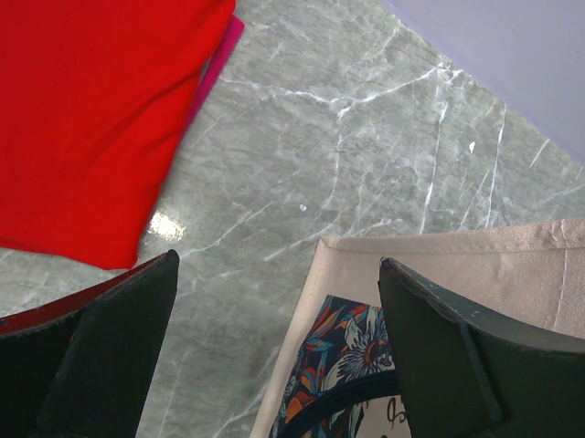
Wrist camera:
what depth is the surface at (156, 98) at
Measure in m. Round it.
0.27 metres
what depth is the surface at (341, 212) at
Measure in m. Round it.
0.38 metres
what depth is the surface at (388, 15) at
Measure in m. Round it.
0.43 metres
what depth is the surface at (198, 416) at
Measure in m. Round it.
0.32 metres
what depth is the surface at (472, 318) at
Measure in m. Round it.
0.08 metres
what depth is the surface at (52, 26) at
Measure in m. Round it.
0.26 metres
